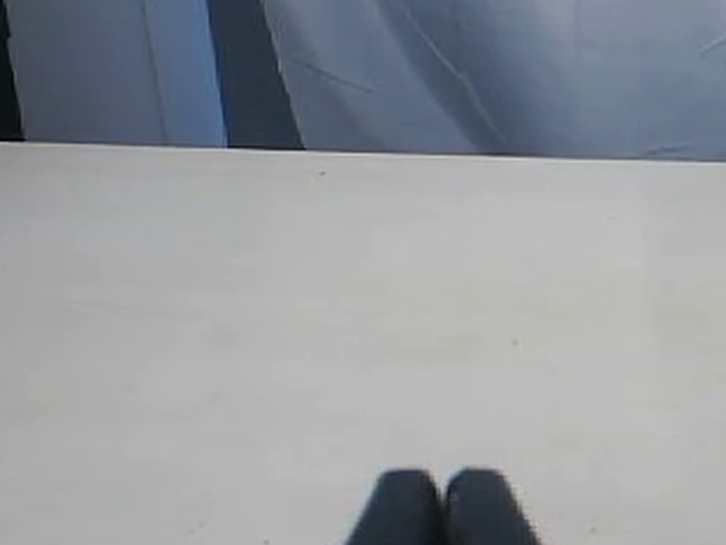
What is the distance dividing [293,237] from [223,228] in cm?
4.3

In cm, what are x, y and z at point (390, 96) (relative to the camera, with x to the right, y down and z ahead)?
(2.4, -15.0, 97.0)

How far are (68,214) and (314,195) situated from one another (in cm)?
13.9

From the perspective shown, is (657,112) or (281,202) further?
(657,112)

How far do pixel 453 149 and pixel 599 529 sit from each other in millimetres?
611

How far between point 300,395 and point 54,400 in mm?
105

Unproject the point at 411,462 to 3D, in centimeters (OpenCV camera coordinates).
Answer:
(1.9, 7.4, 44.3)

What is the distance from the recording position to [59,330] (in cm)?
54.8

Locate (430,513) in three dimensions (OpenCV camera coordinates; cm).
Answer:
(0.6, 2.2, 10.4)

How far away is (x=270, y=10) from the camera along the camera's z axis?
3.192 feet

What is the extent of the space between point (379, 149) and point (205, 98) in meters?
0.206

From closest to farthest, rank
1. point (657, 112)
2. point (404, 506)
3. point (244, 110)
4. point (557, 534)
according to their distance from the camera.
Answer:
point (404, 506), point (557, 534), point (657, 112), point (244, 110)

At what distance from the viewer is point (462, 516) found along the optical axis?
104 millimetres

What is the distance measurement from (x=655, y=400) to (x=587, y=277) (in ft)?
0.339

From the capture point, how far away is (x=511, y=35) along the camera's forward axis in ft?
2.815

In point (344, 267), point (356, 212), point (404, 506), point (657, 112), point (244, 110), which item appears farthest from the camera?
point (244, 110)

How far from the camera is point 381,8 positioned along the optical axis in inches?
36.24

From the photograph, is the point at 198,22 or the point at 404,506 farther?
the point at 198,22

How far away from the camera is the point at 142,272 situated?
23.32 inches

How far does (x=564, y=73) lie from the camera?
0.847 metres

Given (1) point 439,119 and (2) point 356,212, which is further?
(1) point 439,119

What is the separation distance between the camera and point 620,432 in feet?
1.473

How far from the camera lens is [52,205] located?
2.209ft
